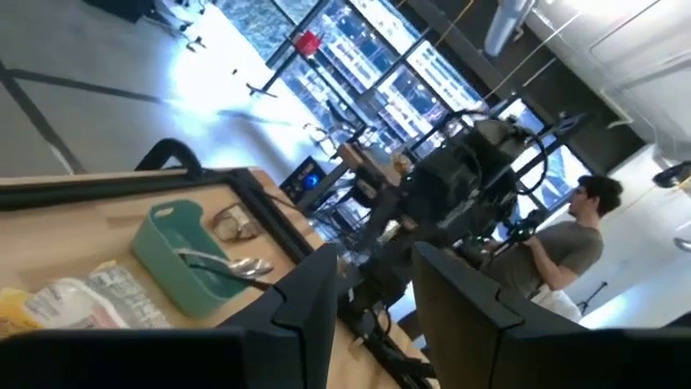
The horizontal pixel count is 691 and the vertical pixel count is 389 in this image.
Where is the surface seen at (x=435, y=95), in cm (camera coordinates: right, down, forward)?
(100.4, -116.6, 398.8)

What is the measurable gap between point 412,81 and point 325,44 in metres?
1.167

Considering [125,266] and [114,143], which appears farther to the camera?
[114,143]

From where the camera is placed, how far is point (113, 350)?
0.035 metres

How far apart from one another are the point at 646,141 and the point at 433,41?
248.1 cm

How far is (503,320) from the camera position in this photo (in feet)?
0.199

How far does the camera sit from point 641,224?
3573 mm

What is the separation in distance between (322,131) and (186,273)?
3.996 m

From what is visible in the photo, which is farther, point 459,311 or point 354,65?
point 354,65

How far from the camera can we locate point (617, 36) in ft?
10.140

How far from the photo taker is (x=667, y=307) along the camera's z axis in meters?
3.112

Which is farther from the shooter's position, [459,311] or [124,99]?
[124,99]

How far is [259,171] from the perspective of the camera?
885 millimetres

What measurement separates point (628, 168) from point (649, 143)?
0.330 metres

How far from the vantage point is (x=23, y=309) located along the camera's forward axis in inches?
11.11

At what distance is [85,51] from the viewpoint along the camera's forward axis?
228.9 cm

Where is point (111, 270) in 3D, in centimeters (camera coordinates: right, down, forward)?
(-24.8, 7.7, 36.4)

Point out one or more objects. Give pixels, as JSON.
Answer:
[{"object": "person", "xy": [571, 243]}]
